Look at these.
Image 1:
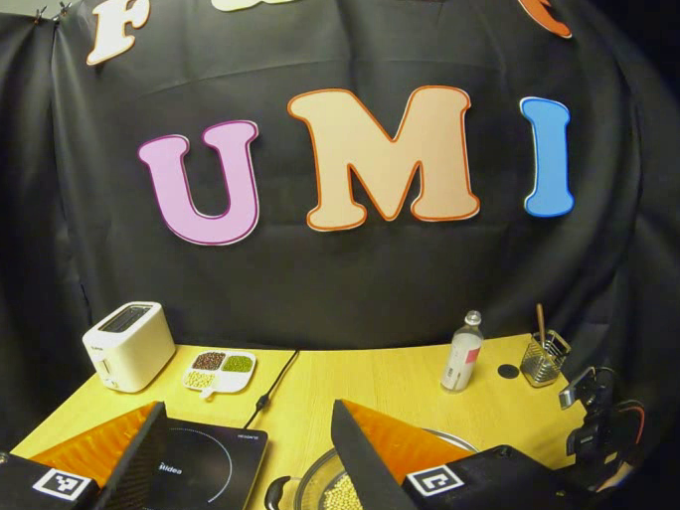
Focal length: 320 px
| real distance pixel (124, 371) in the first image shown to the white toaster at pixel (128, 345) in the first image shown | 7.1 centimetres |
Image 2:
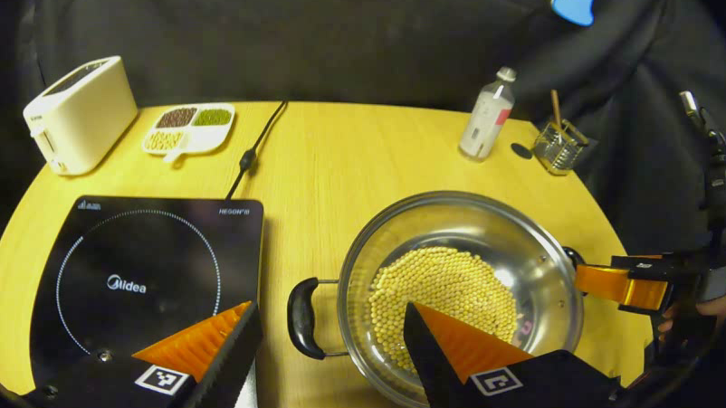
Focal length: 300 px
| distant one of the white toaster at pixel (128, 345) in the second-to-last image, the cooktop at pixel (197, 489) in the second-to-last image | the white toaster |
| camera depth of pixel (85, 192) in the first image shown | 66.2 centimetres |
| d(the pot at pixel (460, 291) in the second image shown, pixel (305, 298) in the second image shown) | 17.5 centimetres |
